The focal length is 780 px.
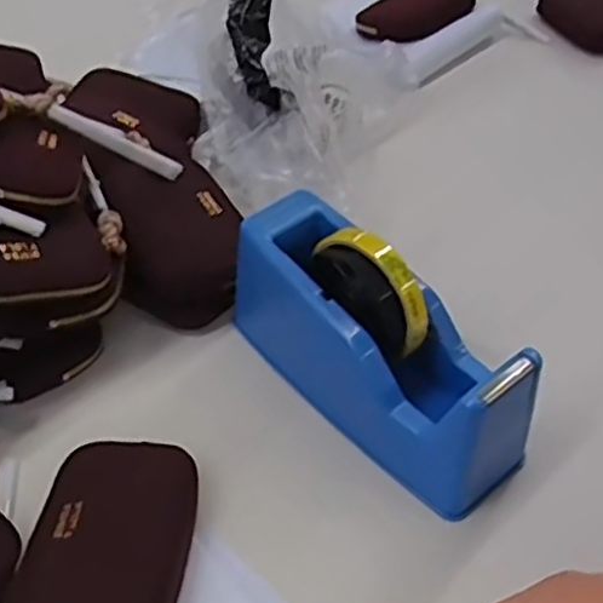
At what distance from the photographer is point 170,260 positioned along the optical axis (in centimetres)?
53.1

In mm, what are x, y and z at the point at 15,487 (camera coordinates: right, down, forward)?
(-167, 109, 452)

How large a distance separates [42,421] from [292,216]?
0.671 feet

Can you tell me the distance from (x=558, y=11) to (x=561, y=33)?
0.022 metres

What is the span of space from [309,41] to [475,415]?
0.434 meters

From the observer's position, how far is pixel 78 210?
0.497 meters

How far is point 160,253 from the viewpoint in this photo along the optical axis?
0.531m

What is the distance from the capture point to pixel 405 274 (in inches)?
17.10

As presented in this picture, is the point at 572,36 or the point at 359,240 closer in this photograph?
the point at 359,240

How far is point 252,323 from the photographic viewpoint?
1.723ft

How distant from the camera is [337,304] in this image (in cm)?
45.0

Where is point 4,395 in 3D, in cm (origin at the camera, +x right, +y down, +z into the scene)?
(-18.0, 5.7, 47.0)

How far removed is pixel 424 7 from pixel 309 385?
458mm

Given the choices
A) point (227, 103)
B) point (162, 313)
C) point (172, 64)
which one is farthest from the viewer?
point (172, 64)

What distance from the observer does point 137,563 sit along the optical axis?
396 mm

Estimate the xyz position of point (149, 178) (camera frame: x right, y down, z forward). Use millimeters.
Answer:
(-105, -85, 543)

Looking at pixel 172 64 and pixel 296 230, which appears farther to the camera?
pixel 172 64

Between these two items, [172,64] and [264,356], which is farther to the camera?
[172,64]

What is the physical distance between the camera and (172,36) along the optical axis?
737mm

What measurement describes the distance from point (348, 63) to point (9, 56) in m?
0.292

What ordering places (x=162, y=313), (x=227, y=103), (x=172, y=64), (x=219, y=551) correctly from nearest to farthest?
(x=219, y=551), (x=162, y=313), (x=227, y=103), (x=172, y=64)

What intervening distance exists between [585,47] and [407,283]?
1.712 ft

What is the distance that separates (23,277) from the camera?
1.465ft
